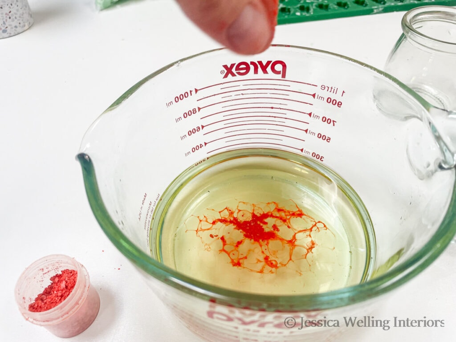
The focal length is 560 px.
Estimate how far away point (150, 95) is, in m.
0.255
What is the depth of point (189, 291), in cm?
18.8
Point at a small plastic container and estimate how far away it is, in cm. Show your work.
Pixel: (69, 307)
Endpoints: (26, 269), (90, 324)
Size in pixels = √((90 - 26)² + (324 - 269)²) = 84 px
Real size ≈ 3.6 cm
Depth = focal length × real size / size in pixels = 560 × 3.6 / 84 = 24.0 cm
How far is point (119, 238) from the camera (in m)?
0.200
